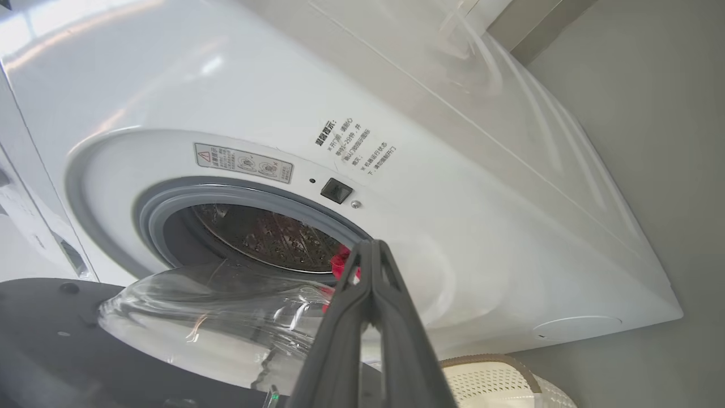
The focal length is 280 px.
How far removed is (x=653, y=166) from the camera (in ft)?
1.260

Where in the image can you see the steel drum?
(267, 237)

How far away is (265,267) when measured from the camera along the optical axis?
19.65 inches

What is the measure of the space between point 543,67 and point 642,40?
0.607ft

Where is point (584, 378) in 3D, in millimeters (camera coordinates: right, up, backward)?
(302, -239, -360)

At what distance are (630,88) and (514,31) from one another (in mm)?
309

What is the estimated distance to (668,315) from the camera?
0.300m

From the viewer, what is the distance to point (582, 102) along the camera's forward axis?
1.723ft

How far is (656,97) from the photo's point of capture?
16.29 inches

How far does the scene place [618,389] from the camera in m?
0.327

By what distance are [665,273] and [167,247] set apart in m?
0.630

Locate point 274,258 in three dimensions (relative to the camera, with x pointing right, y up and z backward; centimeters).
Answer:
(-16.8, -10.5, -52.2)

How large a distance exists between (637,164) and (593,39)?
1.094 feet

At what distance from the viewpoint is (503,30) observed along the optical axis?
66.5cm

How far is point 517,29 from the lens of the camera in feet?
2.118
